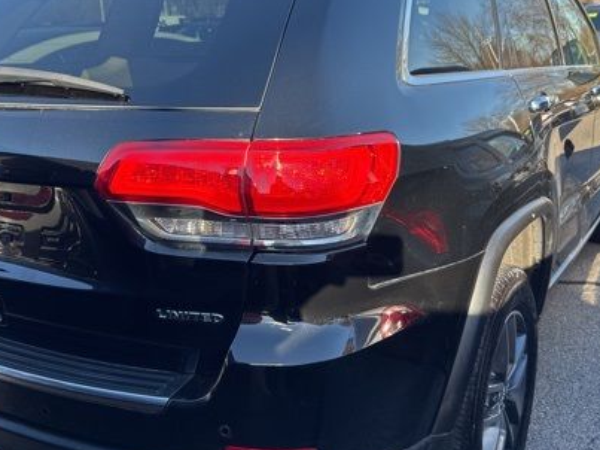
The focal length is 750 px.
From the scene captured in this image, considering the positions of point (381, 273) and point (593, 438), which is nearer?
point (381, 273)

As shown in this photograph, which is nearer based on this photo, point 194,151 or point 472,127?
point 194,151

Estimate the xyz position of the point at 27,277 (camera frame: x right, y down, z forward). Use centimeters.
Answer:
(-68, 13, 189)

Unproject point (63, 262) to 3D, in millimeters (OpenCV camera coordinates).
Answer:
(-576, 92, 1838)

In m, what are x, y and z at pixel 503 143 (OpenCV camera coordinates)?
(0.63, -0.25, 2.29)

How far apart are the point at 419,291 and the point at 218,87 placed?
0.69m

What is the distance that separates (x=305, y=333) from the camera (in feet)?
5.46

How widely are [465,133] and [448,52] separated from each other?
1.02ft

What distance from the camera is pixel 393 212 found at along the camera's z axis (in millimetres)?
1740

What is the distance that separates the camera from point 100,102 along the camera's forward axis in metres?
1.80

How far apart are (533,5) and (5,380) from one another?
100 inches

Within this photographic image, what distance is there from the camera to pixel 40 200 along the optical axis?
183 centimetres

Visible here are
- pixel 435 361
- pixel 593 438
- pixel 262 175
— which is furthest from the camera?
pixel 593 438

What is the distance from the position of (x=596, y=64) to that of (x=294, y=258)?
3026 millimetres

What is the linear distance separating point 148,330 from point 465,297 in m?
0.83

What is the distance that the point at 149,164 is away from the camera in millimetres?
1677

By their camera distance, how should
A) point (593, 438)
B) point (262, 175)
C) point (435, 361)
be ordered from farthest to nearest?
point (593, 438) → point (435, 361) → point (262, 175)

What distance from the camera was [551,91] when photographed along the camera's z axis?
2.89 metres

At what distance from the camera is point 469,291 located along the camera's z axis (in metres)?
2.01

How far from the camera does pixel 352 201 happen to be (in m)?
1.68

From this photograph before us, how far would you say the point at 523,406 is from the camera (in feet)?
8.89

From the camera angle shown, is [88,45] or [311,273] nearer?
[311,273]

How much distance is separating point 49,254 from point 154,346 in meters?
0.35
